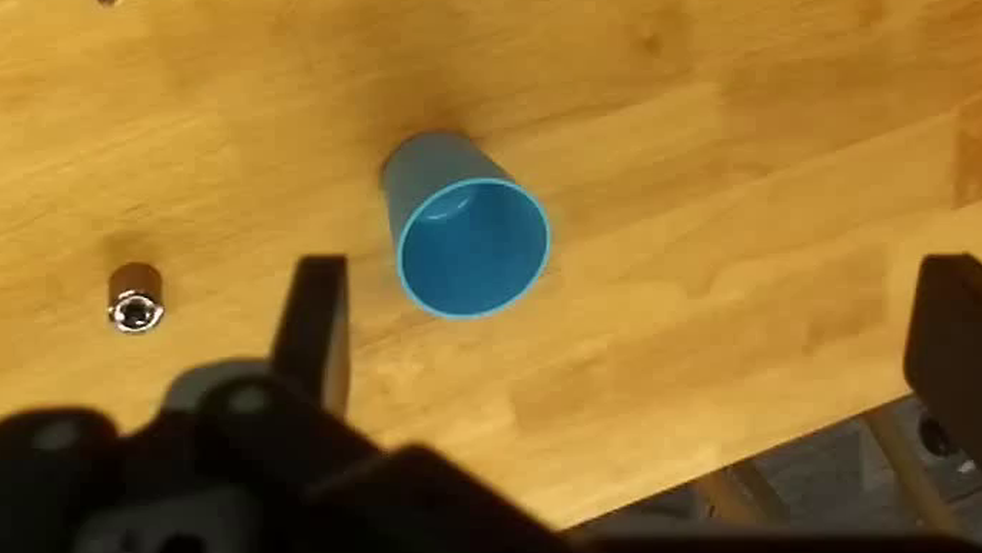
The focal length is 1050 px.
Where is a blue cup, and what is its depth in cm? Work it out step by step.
Pixel: (468, 225)
Edge pixels: (454, 134), (483, 315)
Size in pixels = √((483 - 454)² + (315 - 134)²) = 183 px
Physical size ≈ 9.5 cm
Depth = focal length × physical size / size in pixels = 1050 × 9.5 / 183 = 54.5 cm
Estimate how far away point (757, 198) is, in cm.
64.2
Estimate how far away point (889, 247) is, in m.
0.687
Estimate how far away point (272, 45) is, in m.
0.522
